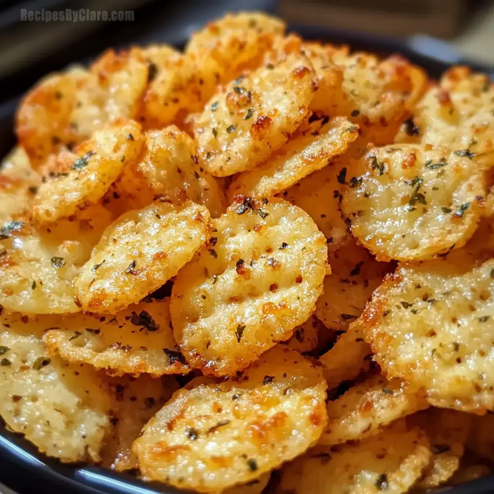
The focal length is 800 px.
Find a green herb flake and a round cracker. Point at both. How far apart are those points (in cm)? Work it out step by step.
Green herb flake: pixel (415, 192), depth ≈ 20.1 cm
Round cracker: pixel (248, 285), depth ≈ 19.5 cm
Offset across the image ≈ 4.8 cm
Depth offset = 20.1 − 19.5 = 0.6 cm
Distance = √(offset across the image² + depth offset²) = √(4.8² + 0.6²) = 4.8 cm
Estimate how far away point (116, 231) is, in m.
0.204
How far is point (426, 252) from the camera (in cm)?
19.3
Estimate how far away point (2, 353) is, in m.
0.193
